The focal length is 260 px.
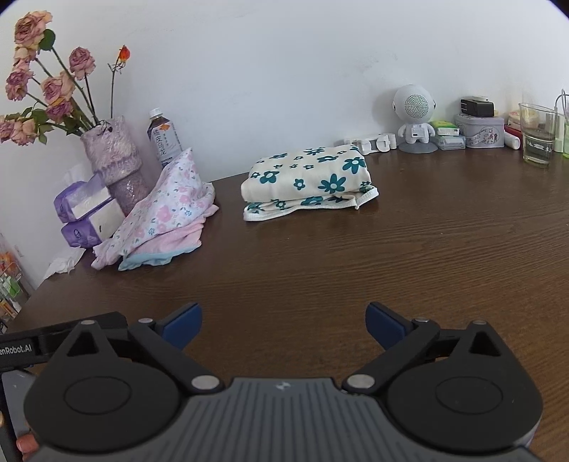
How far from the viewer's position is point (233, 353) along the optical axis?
0.626ft

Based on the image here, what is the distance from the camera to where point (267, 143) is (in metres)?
0.555

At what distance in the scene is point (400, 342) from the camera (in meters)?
0.070

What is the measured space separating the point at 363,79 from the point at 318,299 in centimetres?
46.2

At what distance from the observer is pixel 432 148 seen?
1.442ft

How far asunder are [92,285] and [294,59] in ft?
1.826

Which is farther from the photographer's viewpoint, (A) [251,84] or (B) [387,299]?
(A) [251,84]

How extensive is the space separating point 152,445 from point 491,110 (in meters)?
0.650

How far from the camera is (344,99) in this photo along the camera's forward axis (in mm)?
482

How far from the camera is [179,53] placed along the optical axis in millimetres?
448

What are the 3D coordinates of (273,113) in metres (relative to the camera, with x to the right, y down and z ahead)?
(-0.023, -0.270, 0.516)

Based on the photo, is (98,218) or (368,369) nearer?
(368,369)

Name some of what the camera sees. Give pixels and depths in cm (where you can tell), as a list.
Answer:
- tin (479, 129): 38.9 cm
- tea bottle (164, 140): 51.1 cm
- brown table (320, 256): 26.6 cm
- glass (536, 135)

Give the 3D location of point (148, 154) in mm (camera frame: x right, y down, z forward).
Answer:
(-344, -218, 582)

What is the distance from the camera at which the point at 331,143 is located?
1.767 ft

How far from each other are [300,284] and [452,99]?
0.529 metres

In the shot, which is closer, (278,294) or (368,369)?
(368,369)

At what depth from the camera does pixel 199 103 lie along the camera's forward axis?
1.691 ft
